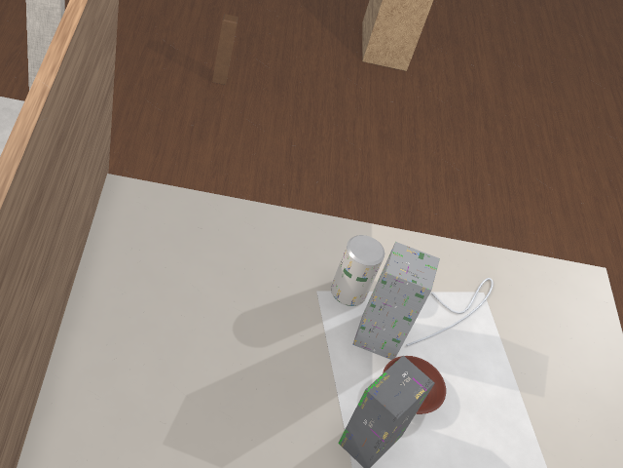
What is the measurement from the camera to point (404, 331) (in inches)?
52.65

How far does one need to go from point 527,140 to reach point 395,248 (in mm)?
2060

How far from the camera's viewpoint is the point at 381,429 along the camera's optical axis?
46.28 inches

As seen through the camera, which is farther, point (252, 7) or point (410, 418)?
point (252, 7)

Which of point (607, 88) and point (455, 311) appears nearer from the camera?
point (455, 311)

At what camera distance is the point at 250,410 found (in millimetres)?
1276

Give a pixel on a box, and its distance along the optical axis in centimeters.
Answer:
[396,300], 129.4 centimeters

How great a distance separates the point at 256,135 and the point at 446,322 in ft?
5.059

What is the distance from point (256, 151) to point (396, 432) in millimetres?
1724

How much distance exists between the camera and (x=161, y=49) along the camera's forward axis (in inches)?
120.90

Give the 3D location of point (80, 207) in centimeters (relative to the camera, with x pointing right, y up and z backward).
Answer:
(-35.6, 4.1, -127.9)

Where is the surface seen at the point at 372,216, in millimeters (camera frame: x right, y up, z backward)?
(200, 56, -2733)

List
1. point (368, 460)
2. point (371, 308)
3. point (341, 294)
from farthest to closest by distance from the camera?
point (341, 294) → point (371, 308) → point (368, 460)

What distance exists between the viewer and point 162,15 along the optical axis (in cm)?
321.2

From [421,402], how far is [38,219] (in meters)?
0.595

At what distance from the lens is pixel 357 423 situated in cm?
120.9

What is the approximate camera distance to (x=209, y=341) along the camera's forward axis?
1.343 metres

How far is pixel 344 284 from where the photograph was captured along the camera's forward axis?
4.649 feet
